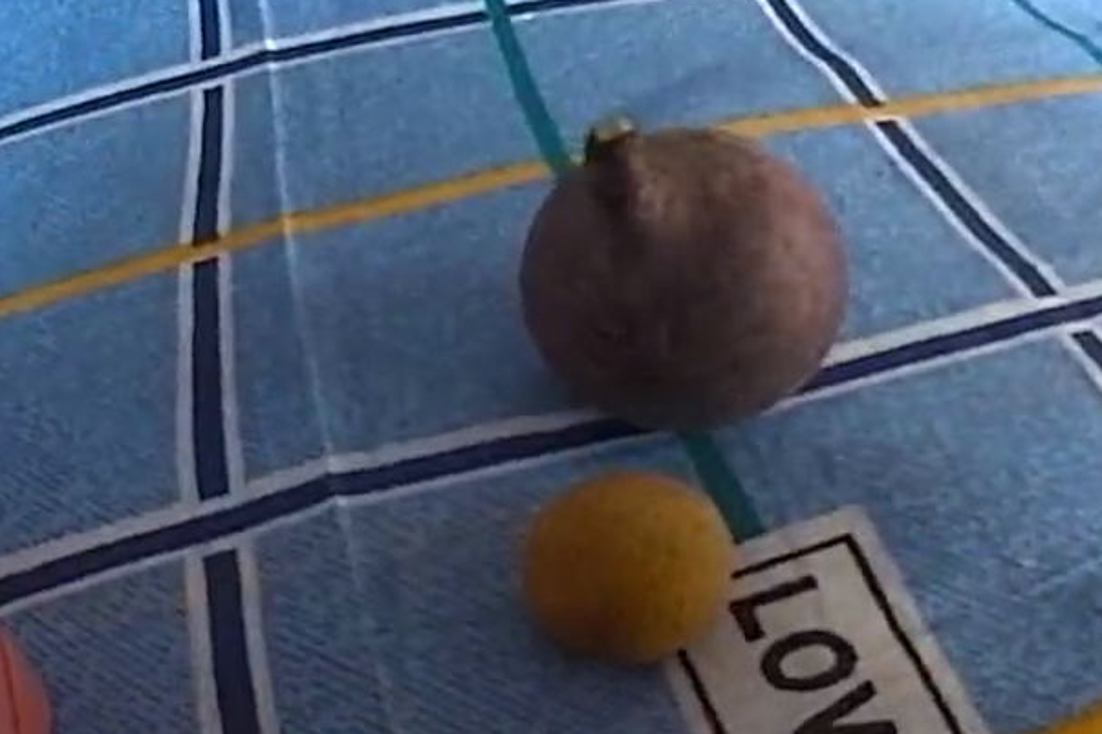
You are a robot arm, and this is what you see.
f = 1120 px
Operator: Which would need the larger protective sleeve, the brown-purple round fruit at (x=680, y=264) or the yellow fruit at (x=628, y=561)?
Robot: The brown-purple round fruit
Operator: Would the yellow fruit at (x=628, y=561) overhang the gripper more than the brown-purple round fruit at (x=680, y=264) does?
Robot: No
